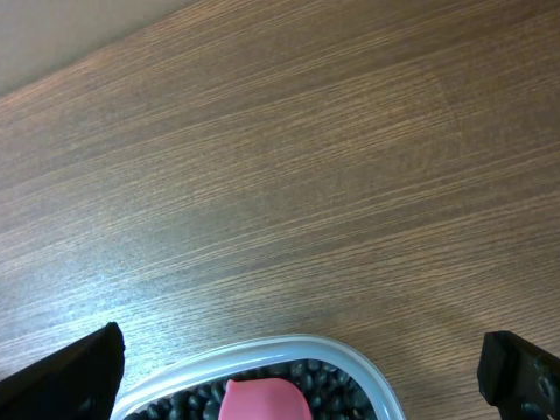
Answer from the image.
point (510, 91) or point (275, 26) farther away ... point (275, 26)
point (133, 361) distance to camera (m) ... 0.283
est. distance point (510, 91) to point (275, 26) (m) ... 0.185
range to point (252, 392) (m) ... 0.184
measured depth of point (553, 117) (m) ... 0.228
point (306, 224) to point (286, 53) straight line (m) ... 0.140
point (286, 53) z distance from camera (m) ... 0.299
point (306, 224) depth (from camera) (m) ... 0.264
